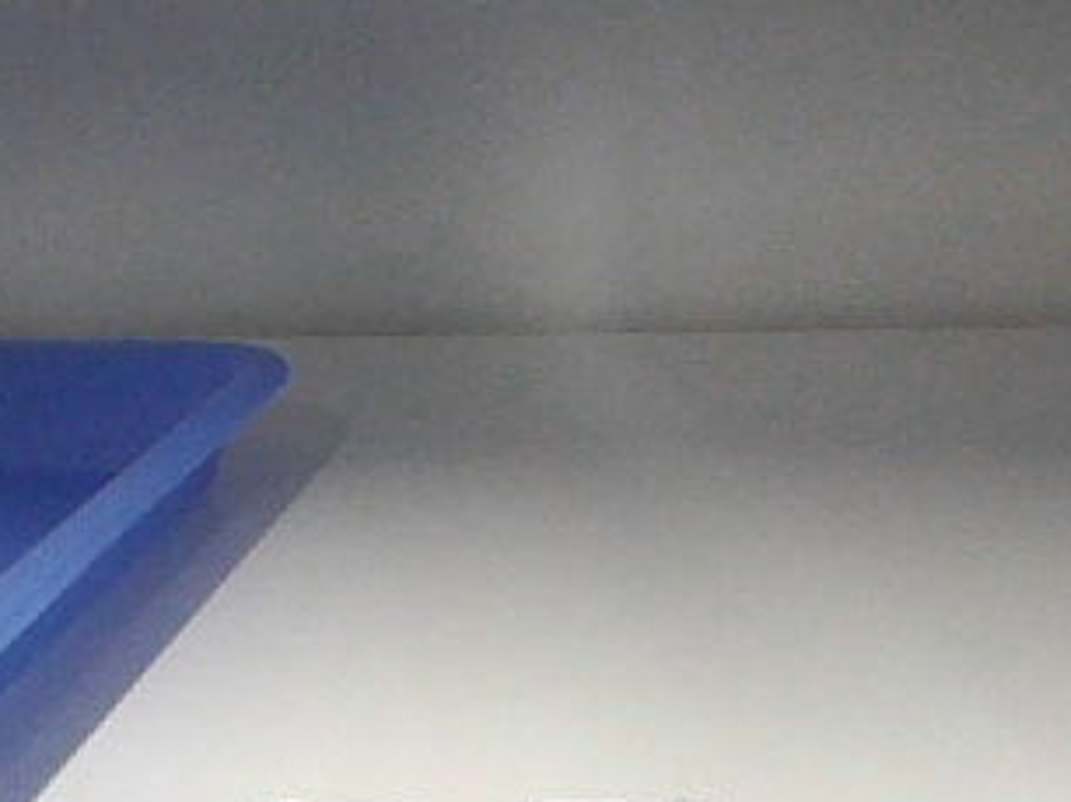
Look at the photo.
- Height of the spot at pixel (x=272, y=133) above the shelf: 0.065 m
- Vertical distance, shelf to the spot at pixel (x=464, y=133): 0.064 m
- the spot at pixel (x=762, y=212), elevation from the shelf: 0.036 m
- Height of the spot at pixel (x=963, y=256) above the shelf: 0.021 m
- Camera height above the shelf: 0.144 m
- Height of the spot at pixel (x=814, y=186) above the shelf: 0.045 m
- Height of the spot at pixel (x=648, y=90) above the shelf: 0.076 m
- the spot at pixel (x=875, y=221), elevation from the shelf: 0.033 m
